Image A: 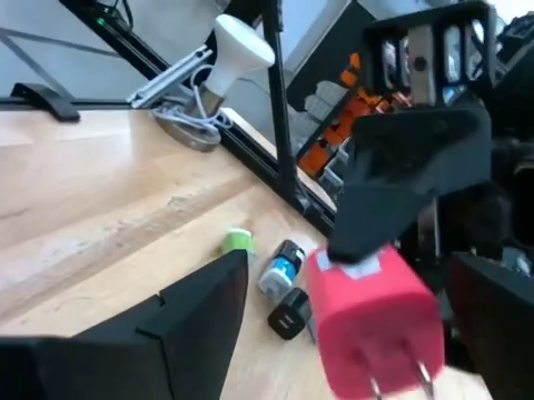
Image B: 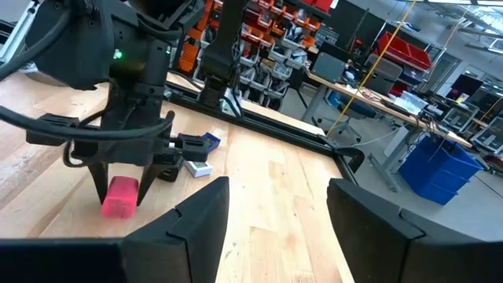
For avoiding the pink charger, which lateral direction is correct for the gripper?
right

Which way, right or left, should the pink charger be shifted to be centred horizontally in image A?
left

